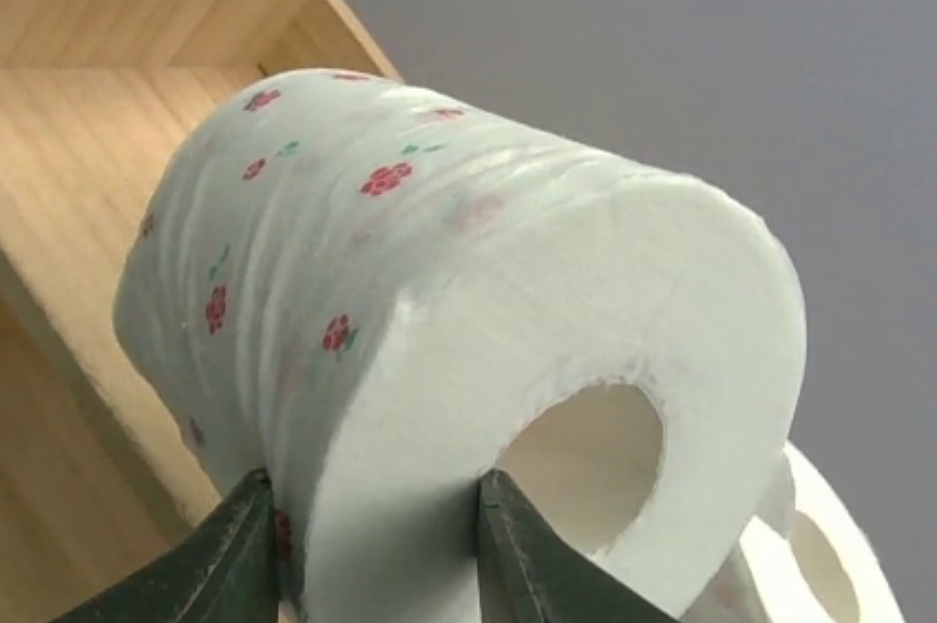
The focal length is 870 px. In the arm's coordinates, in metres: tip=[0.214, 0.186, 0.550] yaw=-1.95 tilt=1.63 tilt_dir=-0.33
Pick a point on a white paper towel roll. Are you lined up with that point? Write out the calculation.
White paper towel roll: pixel (394, 292)
Where the gripper would land if lowered straight down: (381, 490)
Error right in the image ≈ -0.025 m
Error up in the image ≈ 0.002 m
Image right, in the arm's axes = (cos(yaw), sin(yaw)) = (cos(-1.95), sin(-1.95)) = (-0.370, -0.929)
Image up, in the arm's axes = (-sin(yaw), cos(yaw)) = (0.929, -0.370)
Move = error right × image right + error up × image up = -0.025 × (-0.370, -0.929) + 0.002 × (0.929, -0.370) = (0.011, 0.022) m
Goal = tip + move = (0.214, 0.186) + (0.011, 0.022) = (0.225, 0.208) m
Length of the move = √(0.011² + 0.022²) = 0.025 m
Lined up (within 0.02 m)? 0.025 ≥ 0.02, so no
